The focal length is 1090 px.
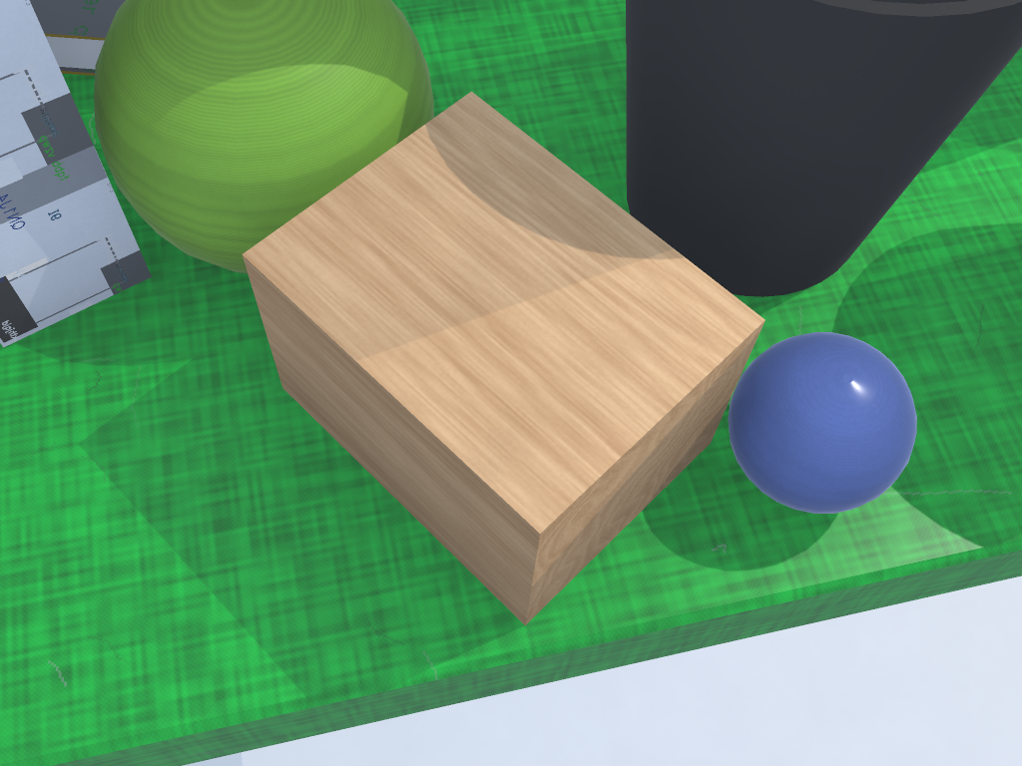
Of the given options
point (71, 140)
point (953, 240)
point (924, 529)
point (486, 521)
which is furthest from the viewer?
point (953, 240)

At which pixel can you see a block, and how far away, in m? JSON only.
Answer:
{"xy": [499, 346], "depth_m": 0.206}

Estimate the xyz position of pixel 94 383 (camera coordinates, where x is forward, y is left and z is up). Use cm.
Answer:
(26.1, 10.0, 0.0)

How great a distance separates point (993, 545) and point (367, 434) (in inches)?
5.67

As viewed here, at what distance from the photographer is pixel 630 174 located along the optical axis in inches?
10.89

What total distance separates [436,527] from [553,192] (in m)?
0.076

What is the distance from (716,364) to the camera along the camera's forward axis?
0.206 meters

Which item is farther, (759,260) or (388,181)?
(759,260)

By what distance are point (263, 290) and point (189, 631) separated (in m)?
0.075

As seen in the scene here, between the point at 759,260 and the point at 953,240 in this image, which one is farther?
the point at 953,240

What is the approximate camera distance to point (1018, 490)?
0.256 metres

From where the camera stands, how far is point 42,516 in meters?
0.244

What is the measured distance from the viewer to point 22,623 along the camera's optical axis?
23.3 centimetres

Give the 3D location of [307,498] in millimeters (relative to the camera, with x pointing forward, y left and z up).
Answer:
(249, 46, -26)

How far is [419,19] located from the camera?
0.324 meters

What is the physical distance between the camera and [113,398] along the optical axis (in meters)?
0.259

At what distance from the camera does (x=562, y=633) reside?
236 millimetres
